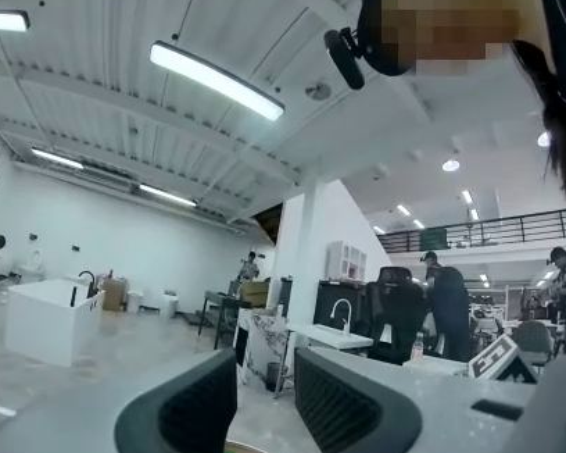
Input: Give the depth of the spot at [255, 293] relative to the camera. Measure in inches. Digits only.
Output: 128.7
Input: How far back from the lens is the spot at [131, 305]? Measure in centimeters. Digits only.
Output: 346.3
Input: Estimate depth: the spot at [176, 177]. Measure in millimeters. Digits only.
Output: 3590
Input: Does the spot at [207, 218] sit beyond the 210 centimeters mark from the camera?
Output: yes
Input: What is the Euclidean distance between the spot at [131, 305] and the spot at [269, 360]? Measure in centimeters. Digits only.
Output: 335.2
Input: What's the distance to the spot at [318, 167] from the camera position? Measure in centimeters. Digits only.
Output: 276.0
